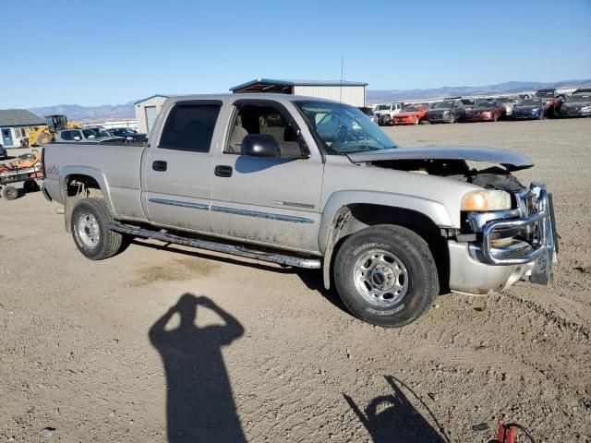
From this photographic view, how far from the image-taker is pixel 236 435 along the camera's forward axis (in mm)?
2686

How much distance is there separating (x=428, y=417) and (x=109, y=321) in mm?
2923

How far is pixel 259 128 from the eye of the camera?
4.86m

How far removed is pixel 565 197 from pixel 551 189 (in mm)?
829

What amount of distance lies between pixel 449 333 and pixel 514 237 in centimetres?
97

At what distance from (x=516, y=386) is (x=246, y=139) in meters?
2.80

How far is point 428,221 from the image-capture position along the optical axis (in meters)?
3.96

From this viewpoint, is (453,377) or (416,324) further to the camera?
(416,324)

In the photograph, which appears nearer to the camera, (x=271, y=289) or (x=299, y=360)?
(x=299, y=360)

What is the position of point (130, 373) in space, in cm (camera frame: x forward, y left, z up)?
(335, 121, -111)

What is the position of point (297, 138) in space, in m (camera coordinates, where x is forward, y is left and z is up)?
(4.34, -0.02, 0.78)

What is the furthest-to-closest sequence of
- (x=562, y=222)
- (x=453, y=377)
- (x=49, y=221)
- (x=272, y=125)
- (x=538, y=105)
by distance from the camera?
(x=538, y=105)
(x=49, y=221)
(x=562, y=222)
(x=272, y=125)
(x=453, y=377)

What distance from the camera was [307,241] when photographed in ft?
13.9

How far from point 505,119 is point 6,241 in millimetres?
35628

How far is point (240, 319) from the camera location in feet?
13.8

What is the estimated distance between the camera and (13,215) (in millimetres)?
9375

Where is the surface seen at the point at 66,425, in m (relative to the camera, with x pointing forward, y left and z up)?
(2.80, 1.40, -1.25)

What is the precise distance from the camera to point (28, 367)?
3.46 metres

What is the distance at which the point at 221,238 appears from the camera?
497cm

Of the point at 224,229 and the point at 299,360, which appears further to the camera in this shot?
the point at 224,229

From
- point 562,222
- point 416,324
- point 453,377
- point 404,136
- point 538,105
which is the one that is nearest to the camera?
point 453,377

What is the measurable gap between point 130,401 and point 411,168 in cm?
315

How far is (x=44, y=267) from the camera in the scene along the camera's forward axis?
5820 mm
